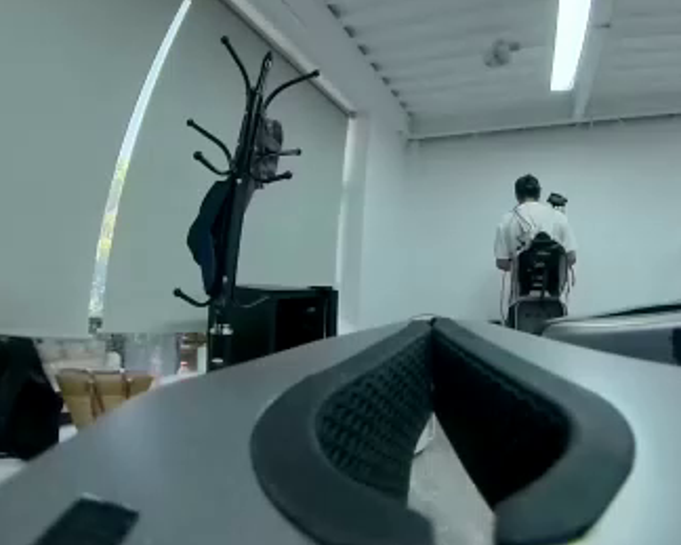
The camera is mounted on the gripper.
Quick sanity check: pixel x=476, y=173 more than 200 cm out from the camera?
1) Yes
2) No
1)
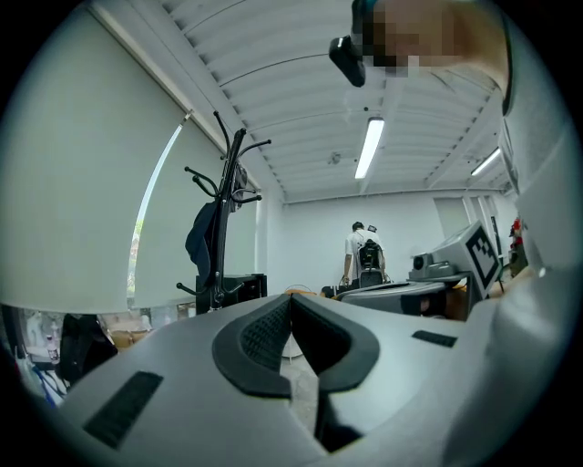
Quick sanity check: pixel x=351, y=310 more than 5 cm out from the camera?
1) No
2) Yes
2)
